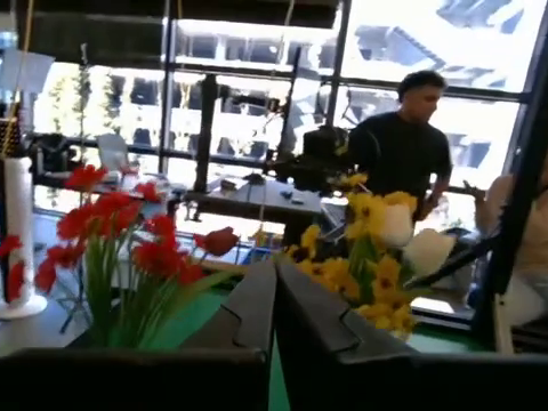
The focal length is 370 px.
Let me know whether the spot at pixel (x=545, y=234) is farther from the camera than 0.7 m. Yes or no?
Answer:
Yes
Is the spot at pixel (x=425, y=256) out past 0.28 m from the camera? Yes or no?
Answer:
Yes
Would you say the spot at pixel (x=0, y=63) lies more than 8 m from where the camera is? Yes or no?
Answer:
No
The spot at pixel (x=443, y=314) or the spot at pixel (x=104, y=26), farther from camera?
Answer:
Of the pair the spot at pixel (x=443, y=314) and the spot at pixel (x=104, y=26), the one farther out is the spot at pixel (x=104, y=26).
How far does the camera sit from the spot at pixel (x=158, y=50) in m? Round it.
Answer:
Along the camera's viewing axis, the spot at pixel (x=158, y=50) is 3.4 m out.
Distance of the spot at pixel (x=472, y=345) from the lens in m? Round it.
Answer:
The camera is separated from the spot at pixel (x=472, y=345) by 0.8 m.
What's the 3D distance the spot at pixel (x=472, y=345) to the spot at pixel (x=545, y=234) in m? Round it.
Answer:
The distance separating the spot at pixel (x=472, y=345) and the spot at pixel (x=545, y=234) is roughly 0.8 m.
Give an estimate of the distance between the spot at pixel (x=0, y=63) and the spot at pixel (x=104, y=26). Use m. Round it.
Answer:
Going straight from the spot at pixel (x=0, y=63) to the spot at pixel (x=104, y=26) covers 1.0 m.
